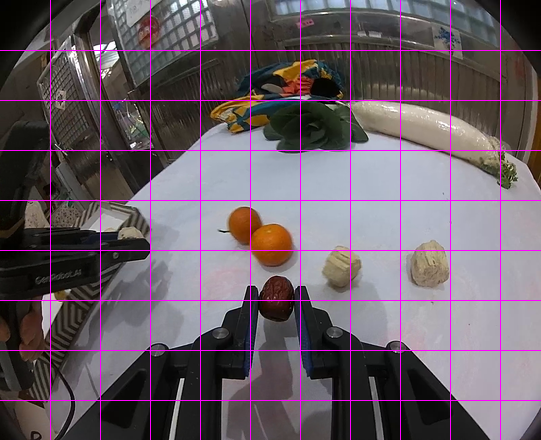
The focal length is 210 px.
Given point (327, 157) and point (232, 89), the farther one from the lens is point (232, 89).
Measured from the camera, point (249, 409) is 0.099 meters away.
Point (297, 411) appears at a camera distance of 0.094 meters.
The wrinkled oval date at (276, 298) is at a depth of 0.113 meters.
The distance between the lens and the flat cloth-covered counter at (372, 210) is 0.190 meters.
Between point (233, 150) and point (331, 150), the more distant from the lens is point (233, 150).
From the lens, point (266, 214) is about 0.215 meters away.
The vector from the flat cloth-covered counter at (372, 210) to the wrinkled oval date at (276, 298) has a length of 0.139 meters.
